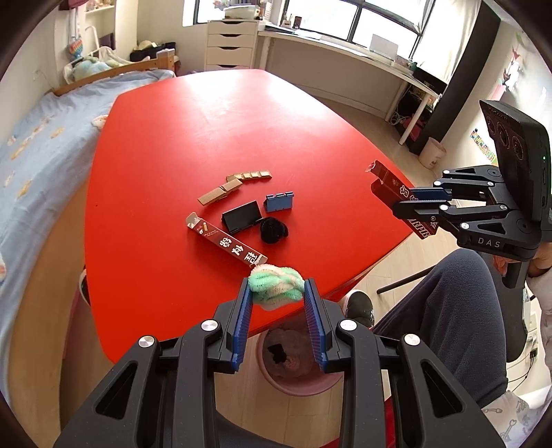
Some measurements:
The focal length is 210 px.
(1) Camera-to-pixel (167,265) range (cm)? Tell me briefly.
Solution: Around 19.0 cm.
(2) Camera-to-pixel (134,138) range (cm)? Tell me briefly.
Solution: Around 29.3 cm.
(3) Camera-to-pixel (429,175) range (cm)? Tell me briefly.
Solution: Around 138.0 cm.
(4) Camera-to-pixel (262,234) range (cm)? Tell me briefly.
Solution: Around 21.3 cm.
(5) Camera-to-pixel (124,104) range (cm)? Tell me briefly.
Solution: Around 37.0 cm.
